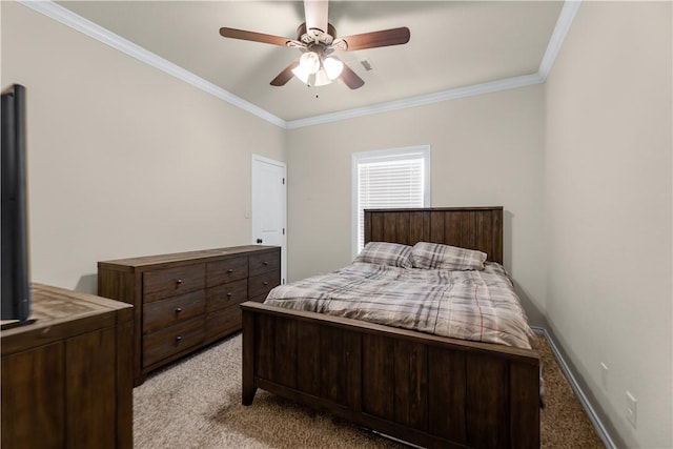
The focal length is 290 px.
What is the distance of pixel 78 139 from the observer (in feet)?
7.13

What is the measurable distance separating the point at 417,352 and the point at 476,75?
9.70ft

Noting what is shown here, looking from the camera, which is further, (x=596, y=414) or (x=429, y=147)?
(x=429, y=147)

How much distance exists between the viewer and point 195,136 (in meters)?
3.07

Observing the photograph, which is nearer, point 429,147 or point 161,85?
point 161,85

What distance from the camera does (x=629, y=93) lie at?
1.38m

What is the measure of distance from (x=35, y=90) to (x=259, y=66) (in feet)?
5.56

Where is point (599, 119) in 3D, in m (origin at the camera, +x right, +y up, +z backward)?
(1.55, 0.62, -1.69)

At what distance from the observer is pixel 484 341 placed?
4.28 ft

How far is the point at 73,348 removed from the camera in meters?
0.76

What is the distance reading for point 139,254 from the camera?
8.42 feet

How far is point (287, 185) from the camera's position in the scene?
4.50 metres

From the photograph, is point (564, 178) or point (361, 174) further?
point (361, 174)

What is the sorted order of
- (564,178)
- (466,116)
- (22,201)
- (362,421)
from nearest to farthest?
(22,201) → (362,421) → (564,178) → (466,116)

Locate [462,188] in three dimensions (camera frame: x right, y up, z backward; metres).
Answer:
(1.48, 0.42, -3.38)

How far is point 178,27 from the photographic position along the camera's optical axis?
2.29m

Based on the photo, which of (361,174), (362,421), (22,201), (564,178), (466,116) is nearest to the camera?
(22,201)

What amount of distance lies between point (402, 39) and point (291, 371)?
87.7 inches

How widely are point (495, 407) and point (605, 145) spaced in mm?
1538

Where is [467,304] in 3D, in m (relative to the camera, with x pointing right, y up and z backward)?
(0.73, -0.45, -1.60)

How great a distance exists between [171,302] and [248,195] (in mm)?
1775

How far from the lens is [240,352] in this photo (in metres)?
2.62

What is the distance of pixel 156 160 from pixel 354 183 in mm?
2351
